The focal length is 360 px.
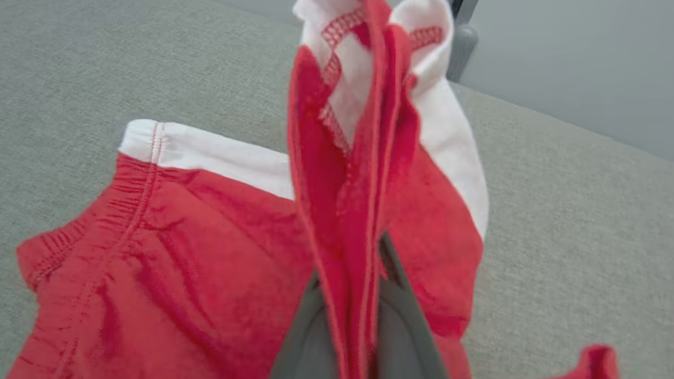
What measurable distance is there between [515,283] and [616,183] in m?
0.12

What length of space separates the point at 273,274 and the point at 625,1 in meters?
0.51

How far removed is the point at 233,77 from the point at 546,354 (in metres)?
0.25

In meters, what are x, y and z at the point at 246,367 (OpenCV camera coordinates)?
(-0.033, 0.065, 0.130)

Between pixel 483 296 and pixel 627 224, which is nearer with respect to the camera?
pixel 483 296

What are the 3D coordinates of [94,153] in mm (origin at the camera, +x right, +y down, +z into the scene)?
(-135, -20, 210)

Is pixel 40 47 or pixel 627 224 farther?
pixel 40 47

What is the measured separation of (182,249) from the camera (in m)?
0.15

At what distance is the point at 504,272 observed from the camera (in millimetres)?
190

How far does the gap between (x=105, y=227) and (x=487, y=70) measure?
1.779ft

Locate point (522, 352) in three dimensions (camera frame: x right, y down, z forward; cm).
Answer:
(9.2, 8.1, 16.8)

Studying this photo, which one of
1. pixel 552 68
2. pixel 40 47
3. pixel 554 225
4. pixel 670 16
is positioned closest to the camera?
pixel 554 225

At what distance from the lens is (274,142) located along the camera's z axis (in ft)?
0.73

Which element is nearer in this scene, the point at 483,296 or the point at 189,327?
the point at 189,327

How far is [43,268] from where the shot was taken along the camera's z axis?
16.8 cm

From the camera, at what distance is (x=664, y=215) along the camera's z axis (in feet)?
0.74

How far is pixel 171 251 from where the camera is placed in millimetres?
154

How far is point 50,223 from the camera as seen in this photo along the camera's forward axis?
0.608 feet

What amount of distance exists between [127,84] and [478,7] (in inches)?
17.24

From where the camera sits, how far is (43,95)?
0.23m

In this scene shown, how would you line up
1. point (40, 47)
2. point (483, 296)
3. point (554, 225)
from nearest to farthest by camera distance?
point (483, 296), point (554, 225), point (40, 47)

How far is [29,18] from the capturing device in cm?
27.5

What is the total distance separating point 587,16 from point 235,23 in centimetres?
41.9
